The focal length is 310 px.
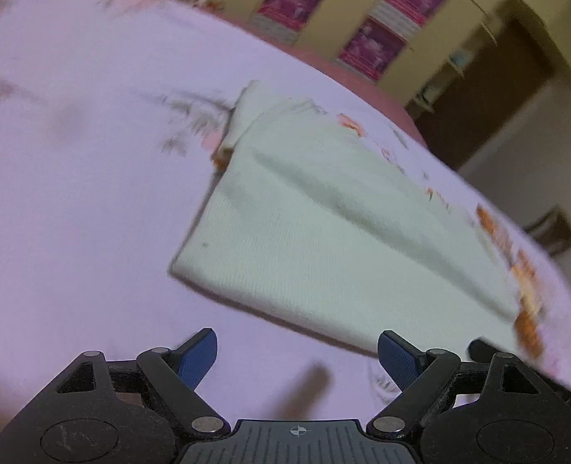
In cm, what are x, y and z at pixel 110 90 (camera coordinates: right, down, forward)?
(-14.9, -12.5, 21.8)

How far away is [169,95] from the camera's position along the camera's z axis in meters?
0.253

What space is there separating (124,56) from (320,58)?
1905 millimetres

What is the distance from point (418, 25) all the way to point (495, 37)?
1.045 metres

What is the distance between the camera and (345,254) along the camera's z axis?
0.729 ft

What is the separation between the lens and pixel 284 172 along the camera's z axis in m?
0.238

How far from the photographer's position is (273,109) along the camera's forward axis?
1.022 ft

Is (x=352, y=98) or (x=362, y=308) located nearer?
(x=362, y=308)

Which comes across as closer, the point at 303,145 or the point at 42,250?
the point at 42,250

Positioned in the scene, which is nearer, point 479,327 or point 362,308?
point 362,308

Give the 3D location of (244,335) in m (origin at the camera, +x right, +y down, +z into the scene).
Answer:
(-0.021, 0.052, 0.151)

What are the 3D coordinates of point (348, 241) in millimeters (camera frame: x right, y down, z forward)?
(47, 7, 233)

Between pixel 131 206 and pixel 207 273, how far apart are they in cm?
6.2

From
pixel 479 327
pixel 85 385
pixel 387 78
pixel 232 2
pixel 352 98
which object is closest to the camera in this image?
pixel 85 385

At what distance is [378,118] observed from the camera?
50.9 cm

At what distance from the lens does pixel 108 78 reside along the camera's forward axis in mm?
225

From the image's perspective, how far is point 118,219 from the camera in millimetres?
158

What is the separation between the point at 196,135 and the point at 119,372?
0.198 m

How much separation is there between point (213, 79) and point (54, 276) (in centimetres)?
26.8

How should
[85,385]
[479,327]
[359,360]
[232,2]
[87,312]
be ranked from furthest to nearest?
[232,2]
[479,327]
[359,360]
[87,312]
[85,385]

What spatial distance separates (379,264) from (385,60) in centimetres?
257.5

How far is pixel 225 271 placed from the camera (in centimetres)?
16.6

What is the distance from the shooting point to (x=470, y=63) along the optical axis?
2.393m
